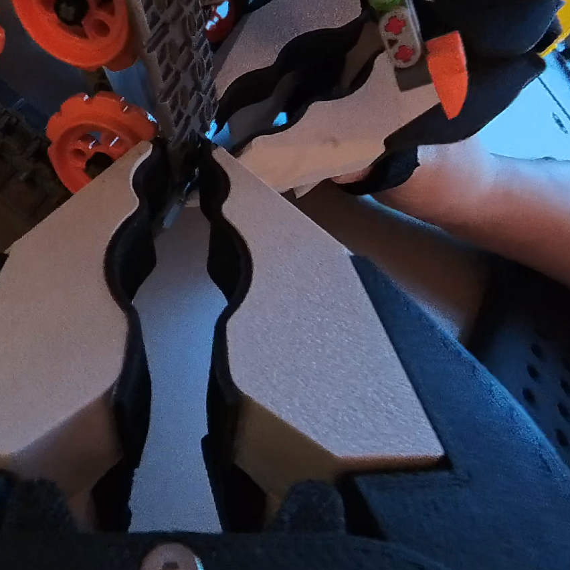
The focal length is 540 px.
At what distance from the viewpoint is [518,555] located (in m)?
0.07

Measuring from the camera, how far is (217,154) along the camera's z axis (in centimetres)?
12.1

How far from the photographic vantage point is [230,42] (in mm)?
169

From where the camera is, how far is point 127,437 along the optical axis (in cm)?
7.5

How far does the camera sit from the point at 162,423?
163mm

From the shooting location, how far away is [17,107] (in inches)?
6.00

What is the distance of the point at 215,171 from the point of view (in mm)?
118

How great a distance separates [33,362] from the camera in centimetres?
7.3

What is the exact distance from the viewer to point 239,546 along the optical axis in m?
0.06
